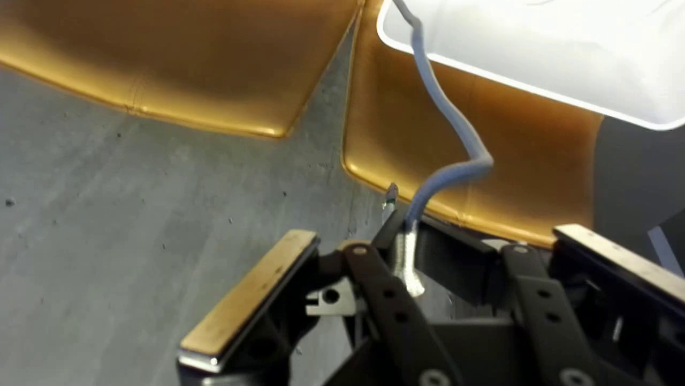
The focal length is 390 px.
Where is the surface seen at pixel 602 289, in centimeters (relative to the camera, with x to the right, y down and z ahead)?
(7.5, 2.8, 11.4)

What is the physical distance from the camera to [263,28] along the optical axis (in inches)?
19.80

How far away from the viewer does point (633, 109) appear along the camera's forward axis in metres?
0.47

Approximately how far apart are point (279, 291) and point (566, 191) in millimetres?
543

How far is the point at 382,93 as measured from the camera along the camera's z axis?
0.53 m

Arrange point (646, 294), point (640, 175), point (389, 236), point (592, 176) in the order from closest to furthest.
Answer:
1. point (646, 294)
2. point (389, 236)
3. point (592, 176)
4. point (640, 175)

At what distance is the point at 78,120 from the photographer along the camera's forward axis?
0.51 m

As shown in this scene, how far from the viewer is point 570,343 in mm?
79

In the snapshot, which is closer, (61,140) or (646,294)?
(646,294)

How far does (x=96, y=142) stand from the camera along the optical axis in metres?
0.49

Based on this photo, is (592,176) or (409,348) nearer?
(409,348)

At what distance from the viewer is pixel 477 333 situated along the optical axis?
3.64 inches

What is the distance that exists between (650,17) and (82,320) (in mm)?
767

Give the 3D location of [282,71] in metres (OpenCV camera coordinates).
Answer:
(-0.072, -0.147, 0.475)

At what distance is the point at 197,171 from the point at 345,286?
44.4cm

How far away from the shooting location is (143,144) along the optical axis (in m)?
0.51

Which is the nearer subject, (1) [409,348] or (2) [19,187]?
(1) [409,348]

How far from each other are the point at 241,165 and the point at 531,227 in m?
0.39

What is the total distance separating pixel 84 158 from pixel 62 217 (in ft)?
0.28

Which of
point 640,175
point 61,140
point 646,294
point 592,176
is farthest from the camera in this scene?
point 640,175

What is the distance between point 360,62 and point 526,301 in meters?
0.50

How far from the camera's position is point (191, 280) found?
44.2 cm

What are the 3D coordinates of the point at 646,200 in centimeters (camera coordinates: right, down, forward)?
(89.0, 2.3, 115.1)
